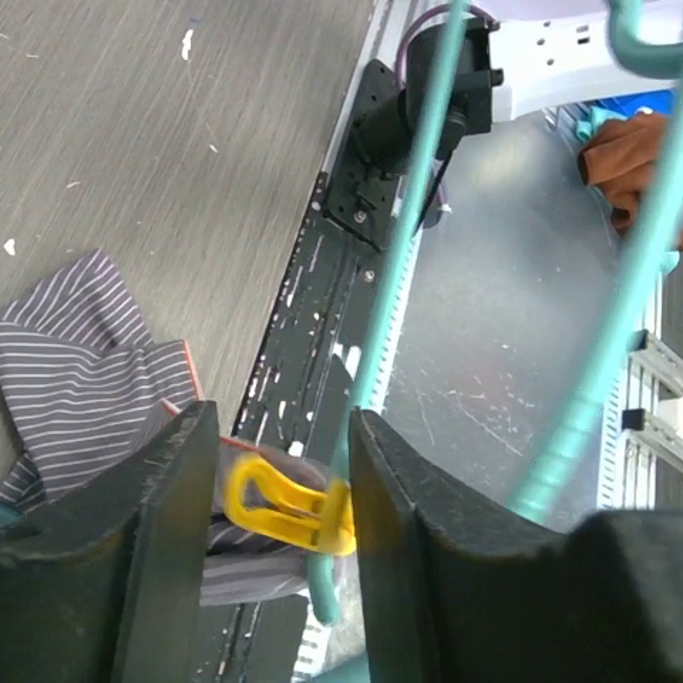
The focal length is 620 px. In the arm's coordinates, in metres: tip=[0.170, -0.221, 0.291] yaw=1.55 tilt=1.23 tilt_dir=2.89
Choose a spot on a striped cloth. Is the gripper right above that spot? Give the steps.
Striped cloth: at (98, 383)
Where the gripper would land: (33, 483)
Gap right in the picture ~ 0.028 m
Gap up in the picture ~ 0.062 m
Picture right, in the arm's axes = (cos(yaw), sin(yaw)) = (cos(1.55), sin(1.55)) = (0.021, 1.000)
Picture up, in the arm's axes = (-sin(yaw), cos(yaw)) = (-1.000, 0.021)
Move = gap right * picture right + gap up * picture up = 0.028 * (0.021, 1.000) + 0.062 * (-1.000, 0.021) = (-0.061, 0.029) m
New position = tip + move = (0.170, -0.221) + (-0.061, 0.029) = (0.109, -0.192) m
Distance to move = sqrt((-0.061)**2 + 0.029**2) = 0.068 m
Lined up (within 0.02 m)? 0.068 >= 0.02, so no
